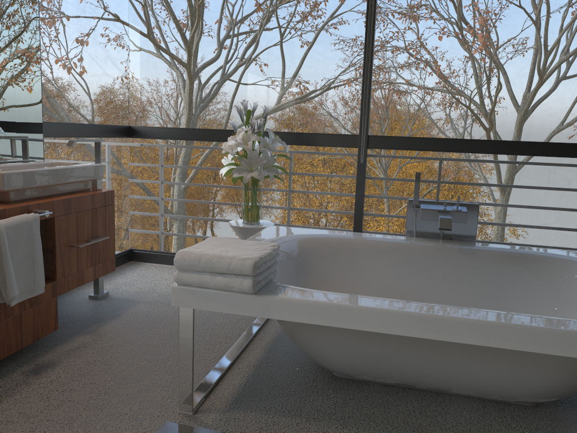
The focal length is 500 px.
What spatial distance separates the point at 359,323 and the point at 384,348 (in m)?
0.33

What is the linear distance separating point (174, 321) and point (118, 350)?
44 cm

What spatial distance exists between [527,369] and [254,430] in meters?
1.02

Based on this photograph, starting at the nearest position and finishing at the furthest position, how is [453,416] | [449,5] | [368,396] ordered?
[453,416], [368,396], [449,5]

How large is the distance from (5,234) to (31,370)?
63 centimetres

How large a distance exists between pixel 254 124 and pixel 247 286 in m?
1.54

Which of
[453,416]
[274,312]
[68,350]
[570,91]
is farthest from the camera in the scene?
[570,91]

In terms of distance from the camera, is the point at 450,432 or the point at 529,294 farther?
the point at 529,294

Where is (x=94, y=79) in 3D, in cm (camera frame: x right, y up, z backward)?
(-220, 149, -567)

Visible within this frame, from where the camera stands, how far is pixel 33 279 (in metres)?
2.17

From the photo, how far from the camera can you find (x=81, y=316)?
9.28 ft

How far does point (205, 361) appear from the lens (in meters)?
2.34

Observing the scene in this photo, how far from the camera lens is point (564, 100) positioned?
4647 mm

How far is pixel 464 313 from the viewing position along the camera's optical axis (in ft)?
5.41

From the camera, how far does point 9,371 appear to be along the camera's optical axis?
2.17m

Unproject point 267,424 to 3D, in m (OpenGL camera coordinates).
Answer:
(-0.08, -0.79, -1.85)

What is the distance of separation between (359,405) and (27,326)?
153 centimetres

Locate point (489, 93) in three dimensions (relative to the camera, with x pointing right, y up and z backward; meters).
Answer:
(6.02, 3.53, -14.92)

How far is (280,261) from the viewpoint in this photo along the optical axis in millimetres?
2577

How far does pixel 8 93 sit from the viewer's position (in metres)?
2.65

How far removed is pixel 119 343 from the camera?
2.50 metres

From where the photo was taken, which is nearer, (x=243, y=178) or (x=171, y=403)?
(x=171, y=403)

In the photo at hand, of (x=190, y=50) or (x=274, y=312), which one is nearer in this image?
(x=274, y=312)
